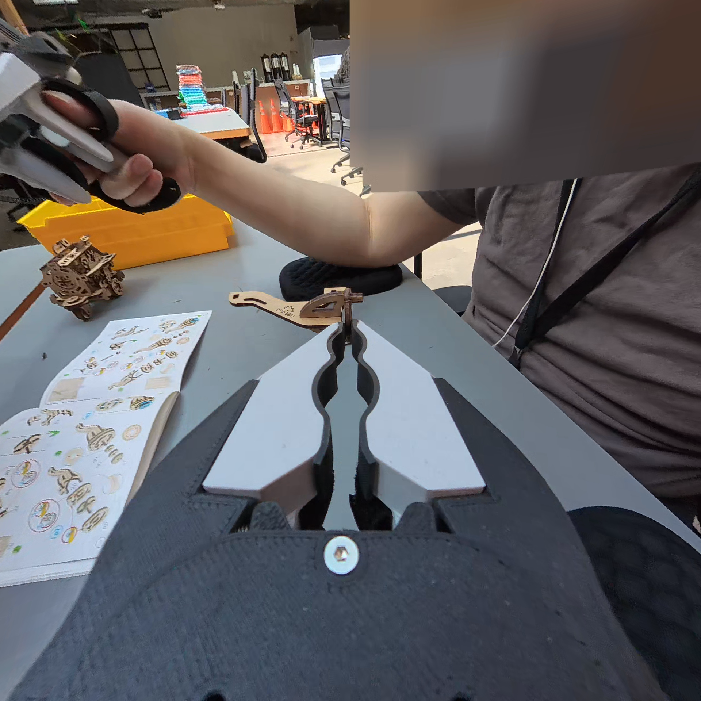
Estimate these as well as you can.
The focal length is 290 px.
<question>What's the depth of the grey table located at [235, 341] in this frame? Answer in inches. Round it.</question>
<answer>That's 14 in.</answer>
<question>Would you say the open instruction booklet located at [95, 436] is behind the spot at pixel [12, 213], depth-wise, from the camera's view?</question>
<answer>No</answer>
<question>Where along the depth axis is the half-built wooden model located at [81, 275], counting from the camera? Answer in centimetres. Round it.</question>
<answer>Estimated at 39 cm.</answer>
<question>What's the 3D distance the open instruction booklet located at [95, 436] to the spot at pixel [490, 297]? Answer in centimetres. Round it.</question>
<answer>About 43 cm, straight-line.</answer>
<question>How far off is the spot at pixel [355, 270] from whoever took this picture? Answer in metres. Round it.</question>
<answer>Looks like 0.45 m.</answer>
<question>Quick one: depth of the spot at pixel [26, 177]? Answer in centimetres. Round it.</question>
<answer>The depth is 19 cm.</answer>
